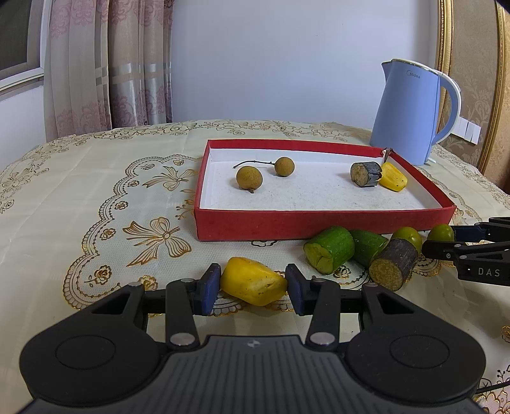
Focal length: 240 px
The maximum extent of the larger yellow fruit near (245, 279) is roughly 1.6 in.
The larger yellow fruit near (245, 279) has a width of 1.0 in.
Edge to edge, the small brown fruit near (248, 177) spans 1.2 in.
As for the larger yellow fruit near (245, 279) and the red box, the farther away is the red box.
